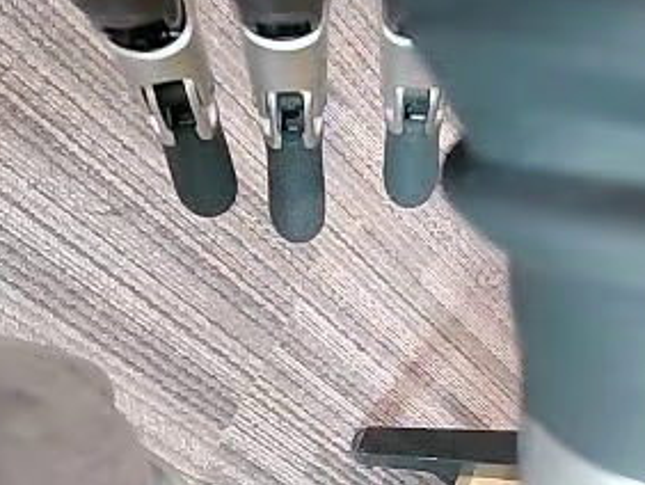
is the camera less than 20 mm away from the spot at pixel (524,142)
no
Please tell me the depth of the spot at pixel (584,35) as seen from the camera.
I'd estimate 4.0 cm.
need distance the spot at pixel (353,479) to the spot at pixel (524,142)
I'd say 47.8 cm.
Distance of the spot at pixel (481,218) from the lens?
The depth is 4.7 cm.
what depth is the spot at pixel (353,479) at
I'd estimate 48.7 cm.
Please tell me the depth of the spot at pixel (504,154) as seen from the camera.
4.5 cm or so.
